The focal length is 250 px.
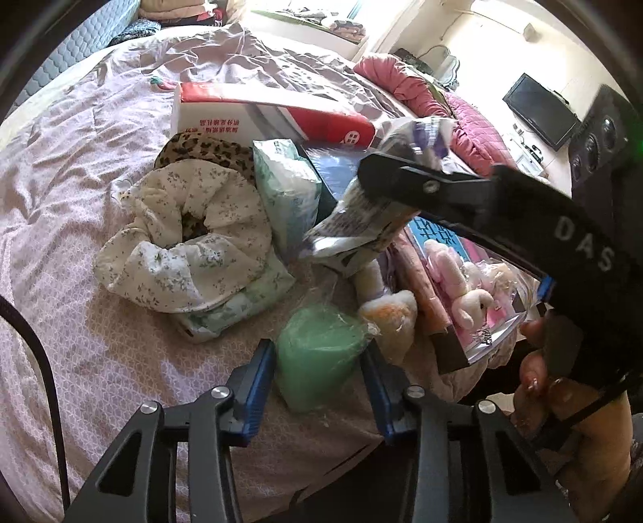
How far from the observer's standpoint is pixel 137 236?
10.4cm

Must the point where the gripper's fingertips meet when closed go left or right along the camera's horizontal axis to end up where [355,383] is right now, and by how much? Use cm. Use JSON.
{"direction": "right", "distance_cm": 2.3}

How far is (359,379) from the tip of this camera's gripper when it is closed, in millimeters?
40

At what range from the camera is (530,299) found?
16.39 inches

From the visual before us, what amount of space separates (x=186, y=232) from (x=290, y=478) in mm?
160

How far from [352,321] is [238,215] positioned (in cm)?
8.9

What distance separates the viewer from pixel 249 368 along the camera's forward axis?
3.65 inches

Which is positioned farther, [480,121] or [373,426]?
[480,121]

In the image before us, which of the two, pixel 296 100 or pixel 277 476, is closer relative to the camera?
pixel 277 476

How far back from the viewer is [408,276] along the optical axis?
162 millimetres

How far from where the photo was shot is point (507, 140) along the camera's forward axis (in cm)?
145.0

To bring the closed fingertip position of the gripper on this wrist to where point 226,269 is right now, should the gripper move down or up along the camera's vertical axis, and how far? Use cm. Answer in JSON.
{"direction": "up", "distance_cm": 4.1}

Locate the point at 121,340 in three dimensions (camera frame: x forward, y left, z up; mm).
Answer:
(95, 102, -31)

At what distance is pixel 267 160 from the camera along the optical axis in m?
0.123

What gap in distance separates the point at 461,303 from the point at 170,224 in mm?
236

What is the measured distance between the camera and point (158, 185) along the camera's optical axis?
11.7 centimetres

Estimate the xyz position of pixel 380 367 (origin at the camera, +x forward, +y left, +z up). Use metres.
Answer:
(0.093, -0.024, -0.034)

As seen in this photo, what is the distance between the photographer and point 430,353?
0.587ft

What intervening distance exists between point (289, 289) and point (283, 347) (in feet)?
0.171

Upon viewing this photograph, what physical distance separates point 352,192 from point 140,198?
0.396 feet

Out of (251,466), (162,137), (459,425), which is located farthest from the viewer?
(162,137)

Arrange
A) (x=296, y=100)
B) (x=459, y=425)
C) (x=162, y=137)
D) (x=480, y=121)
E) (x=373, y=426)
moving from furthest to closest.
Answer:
(x=480, y=121) > (x=162, y=137) > (x=296, y=100) > (x=373, y=426) > (x=459, y=425)

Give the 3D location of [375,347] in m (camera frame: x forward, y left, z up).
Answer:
(0.107, -0.025, -0.030)

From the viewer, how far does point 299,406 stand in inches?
4.46

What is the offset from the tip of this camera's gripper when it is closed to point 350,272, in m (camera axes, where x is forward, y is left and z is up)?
(0.013, -0.018, 0.040)

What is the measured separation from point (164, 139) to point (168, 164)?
11.5cm

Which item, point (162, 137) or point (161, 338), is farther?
point (162, 137)
